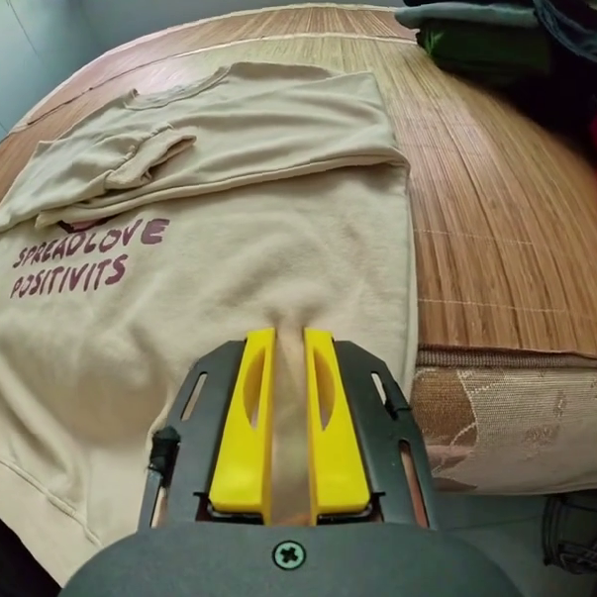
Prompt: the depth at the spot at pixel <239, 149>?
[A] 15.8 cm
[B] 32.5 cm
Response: [B] 32.5 cm

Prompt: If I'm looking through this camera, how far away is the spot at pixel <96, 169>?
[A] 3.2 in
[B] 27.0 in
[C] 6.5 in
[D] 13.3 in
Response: [D] 13.3 in

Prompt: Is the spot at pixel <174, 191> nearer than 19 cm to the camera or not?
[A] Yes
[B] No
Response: [B] No

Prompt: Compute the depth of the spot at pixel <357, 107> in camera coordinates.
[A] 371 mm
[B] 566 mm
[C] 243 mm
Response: [A] 371 mm

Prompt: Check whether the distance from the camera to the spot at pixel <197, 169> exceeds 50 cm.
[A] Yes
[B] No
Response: [B] No

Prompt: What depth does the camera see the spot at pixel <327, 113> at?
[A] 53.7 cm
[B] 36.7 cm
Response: [B] 36.7 cm

